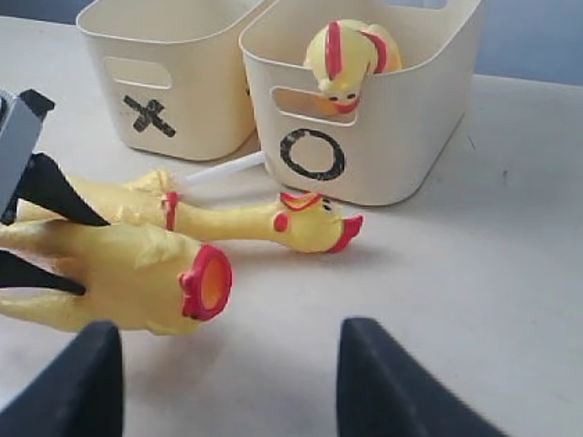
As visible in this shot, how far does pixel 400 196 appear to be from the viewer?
2.067 feet

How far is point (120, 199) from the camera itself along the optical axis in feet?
1.827

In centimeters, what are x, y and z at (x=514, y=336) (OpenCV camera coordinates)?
(15.9, 8.4, 51.8)

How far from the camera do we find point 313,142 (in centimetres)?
60.6

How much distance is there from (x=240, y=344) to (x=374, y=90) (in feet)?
0.729

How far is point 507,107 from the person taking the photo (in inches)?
29.53

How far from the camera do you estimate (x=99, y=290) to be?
0.445 m

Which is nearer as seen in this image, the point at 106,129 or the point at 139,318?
the point at 139,318

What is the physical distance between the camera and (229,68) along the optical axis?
2.116 feet

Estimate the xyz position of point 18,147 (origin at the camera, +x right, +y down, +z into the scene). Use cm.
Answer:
(-14.8, -3.8, 36.0)

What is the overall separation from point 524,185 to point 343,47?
11.48 inches

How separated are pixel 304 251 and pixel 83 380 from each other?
50.6cm

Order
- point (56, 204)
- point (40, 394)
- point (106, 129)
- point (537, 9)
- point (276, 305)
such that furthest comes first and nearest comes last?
point (537, 9)
point (106, 129)
point (276, 305)
point (56, 204)
point (40, 394)

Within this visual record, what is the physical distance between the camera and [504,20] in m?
0.897

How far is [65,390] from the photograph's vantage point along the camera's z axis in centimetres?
9.0

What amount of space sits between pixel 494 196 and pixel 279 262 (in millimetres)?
207

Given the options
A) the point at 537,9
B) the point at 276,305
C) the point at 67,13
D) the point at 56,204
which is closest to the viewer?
the point at 56,204

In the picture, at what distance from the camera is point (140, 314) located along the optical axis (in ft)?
1.470

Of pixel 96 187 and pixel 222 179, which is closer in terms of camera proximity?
pixel 96 187

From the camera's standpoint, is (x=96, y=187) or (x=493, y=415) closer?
(x=493, y=415)

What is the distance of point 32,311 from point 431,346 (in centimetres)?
28.5

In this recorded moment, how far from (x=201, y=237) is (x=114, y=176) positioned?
0.585ft

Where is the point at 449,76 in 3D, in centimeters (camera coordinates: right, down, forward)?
(13.6, -12.3, 60.6)
